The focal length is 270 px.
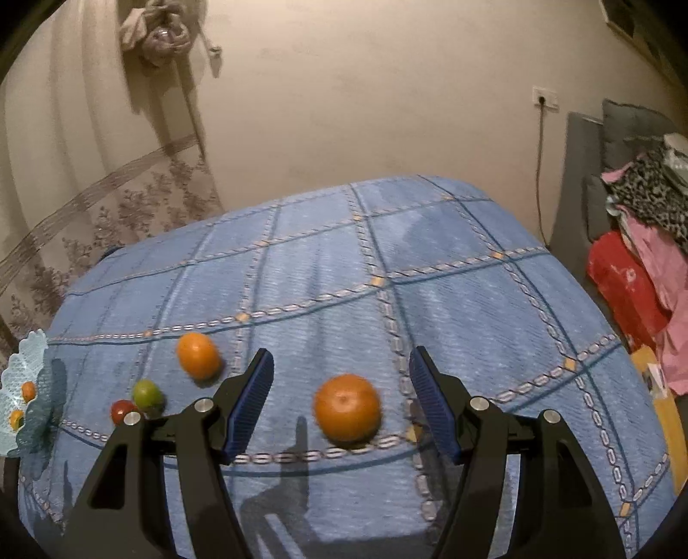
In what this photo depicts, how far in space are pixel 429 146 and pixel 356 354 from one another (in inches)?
40.57

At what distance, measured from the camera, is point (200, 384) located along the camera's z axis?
182 millimetres

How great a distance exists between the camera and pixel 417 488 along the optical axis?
4.17 inches

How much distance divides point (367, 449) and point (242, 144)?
3.595 feet

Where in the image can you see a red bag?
(623, 280)

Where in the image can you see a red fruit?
(121, 410)

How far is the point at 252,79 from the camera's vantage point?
0.742 metres

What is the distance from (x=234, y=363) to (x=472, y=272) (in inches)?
8.58

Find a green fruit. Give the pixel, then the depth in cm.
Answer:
(147, 395), 15.4 cm

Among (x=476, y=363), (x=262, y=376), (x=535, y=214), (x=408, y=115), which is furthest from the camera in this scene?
(x=535, y=214)

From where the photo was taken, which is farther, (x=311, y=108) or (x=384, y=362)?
(x=311, y=108)

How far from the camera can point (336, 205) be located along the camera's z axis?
377 millimetres

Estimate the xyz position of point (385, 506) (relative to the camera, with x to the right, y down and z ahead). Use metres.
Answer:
(0.023, 0.118, 0.102)

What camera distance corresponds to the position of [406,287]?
8.51 inches

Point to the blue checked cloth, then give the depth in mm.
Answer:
(387, 257), 249 mm

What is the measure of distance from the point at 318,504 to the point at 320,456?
0.102 ft

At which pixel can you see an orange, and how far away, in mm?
(347, 408), 125 mm

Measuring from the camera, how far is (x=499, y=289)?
196mm

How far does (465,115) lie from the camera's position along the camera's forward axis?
2.741ft

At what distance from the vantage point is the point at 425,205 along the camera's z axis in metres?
0.318

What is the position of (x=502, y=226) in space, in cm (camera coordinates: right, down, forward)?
(18.7, -6.7, 26.3)

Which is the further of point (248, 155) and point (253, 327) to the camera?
point (248, 155)
